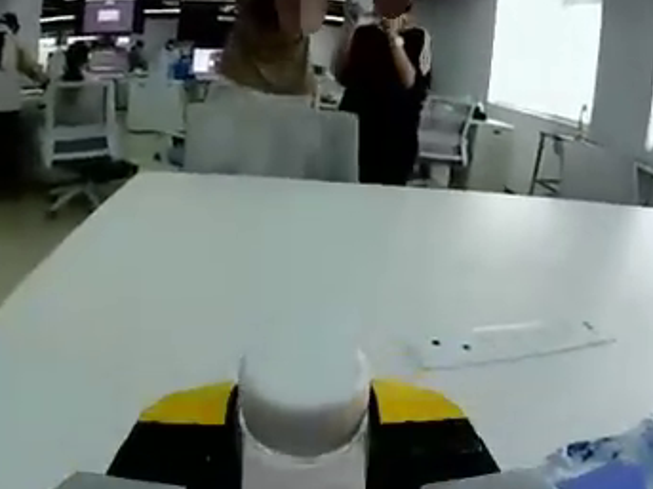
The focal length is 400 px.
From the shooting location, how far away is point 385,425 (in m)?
0.085

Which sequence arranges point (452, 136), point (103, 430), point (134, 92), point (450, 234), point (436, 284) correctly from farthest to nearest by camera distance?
point (134, 92)
point (452, 136)
point (450, 234)
point (436, 284)
point (103, 430)

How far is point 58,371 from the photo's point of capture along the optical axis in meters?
0.286

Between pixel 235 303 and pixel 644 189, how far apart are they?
2320 millimetres

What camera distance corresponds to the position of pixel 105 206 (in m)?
0.639

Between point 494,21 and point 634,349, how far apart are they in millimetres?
4699

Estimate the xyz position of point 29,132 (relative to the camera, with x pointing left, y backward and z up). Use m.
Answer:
(2.382, -2.487, 0.850)

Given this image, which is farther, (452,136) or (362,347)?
(452,136)

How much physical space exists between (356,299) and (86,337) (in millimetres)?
303

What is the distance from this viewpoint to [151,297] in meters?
0.418

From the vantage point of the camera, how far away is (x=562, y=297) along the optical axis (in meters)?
0.510

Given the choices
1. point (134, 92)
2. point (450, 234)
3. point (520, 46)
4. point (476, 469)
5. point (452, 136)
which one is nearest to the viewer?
point (476, 469)

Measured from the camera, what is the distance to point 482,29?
4.160 meters

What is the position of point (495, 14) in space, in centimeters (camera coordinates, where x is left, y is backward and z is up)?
(-203.9, -383.8, 262.7)

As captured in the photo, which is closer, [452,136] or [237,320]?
[237,320]

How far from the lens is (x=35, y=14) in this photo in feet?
8.948

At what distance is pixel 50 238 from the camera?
2.067m

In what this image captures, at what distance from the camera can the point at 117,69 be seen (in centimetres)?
275.9

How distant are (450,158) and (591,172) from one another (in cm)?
199.2

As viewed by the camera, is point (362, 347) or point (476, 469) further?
point (362, 347)

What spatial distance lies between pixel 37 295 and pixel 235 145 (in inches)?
25.71

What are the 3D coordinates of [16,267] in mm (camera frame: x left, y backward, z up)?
(1689, -1721, -170)

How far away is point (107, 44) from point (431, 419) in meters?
3.633
